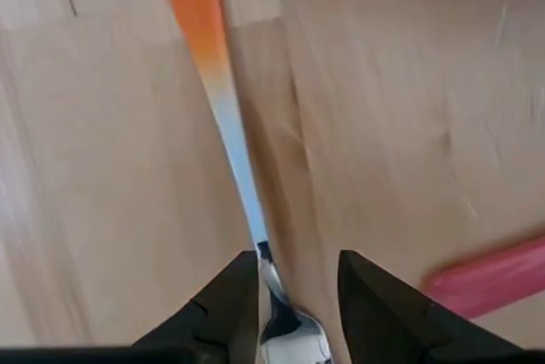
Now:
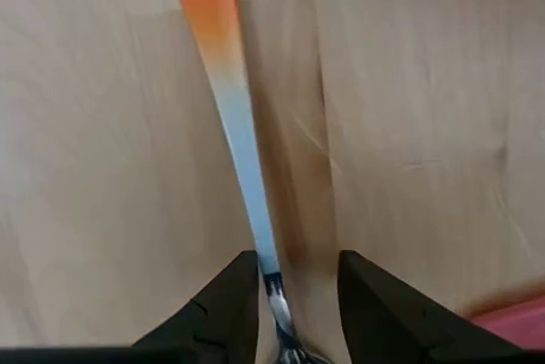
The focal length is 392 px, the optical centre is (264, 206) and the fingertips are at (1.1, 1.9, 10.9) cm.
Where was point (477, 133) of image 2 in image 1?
[423, 123]
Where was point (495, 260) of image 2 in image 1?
[451, 227]
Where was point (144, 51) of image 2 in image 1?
[156, 72]
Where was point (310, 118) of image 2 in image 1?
[287, 115]
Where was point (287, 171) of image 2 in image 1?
[271, 158]
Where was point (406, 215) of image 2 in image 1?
[372, 193]
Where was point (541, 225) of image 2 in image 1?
[486, 195]
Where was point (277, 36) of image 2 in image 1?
[257, 53]
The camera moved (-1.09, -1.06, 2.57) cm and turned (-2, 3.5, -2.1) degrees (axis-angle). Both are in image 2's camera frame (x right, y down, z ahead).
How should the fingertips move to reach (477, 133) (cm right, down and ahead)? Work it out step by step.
Match in image 1: (423, 123)
Lens distortion: small
With the camera's turn undone = (423, 123) rotated by (2, -3.5, 2.1) degrees = (400, 116)
Disparity in x = 400 - 477 = -77 px
Pixels from centre = 400 - 264 = 136 px
Depth = (focal length * move right - pixels from centre * move ahead) / disparity = (392 * (-1.09) - 136 * 2.57) / (-77) = (-427.28 - 349.52) / (-77) = -776.8 / (-77) = 10.1 cm
Right of the camera = (x - centre x) * depth / focal length = (477 - 264) * 10.1 / 392 = 5.5 cm
Down from the camera = (y - centre y) * depth / focal length = (133 - 206) * 10.1 / 392 = -1.9 cm
Offset = (right, down, depth) - fingertips = (5.5, -1.9, 10.1) - (1.1, 1.9, 10.9) = (4.4, -3.8, -0.8) cm
If I closed now, would that point be between the fingertips? no
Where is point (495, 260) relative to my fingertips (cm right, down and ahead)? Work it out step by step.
Match in image 1: (451, 227)
Lens distortion: small
With the camera's turn undone = (451, 227) rotated by (2, -3.5, 2.1) degrees = (422, 219)
Disparity in x = 422 - 495 = -73 px
Pixels from centre = 422 - 264 = 158 px
Depth = (focal length * move right - pixels from centre * move ahead) / disparity = (392 * (-1.09) - 158 * 2.57) / (-73) = (-427.28 - 406.06) / (-73) = -833.34 / (-73) = 11.4 cm
Right of the camera = (x - centre x) * depth / focal length = (495 - 264) * 11.4 / 392 = 6.7 cm
Down from the camera = (y - centre y) * depth / focal length = (260 - 206) * 11.4 / 392 = 1.6 cm
Offset = (right, down, depth) - fingertips = (6.7, 1.6, 11.4) - (1.1, 1.9, 10.9) = (5.6, -0.3, 0.5) cm
If I closed now, would that point be between the fingertips? no
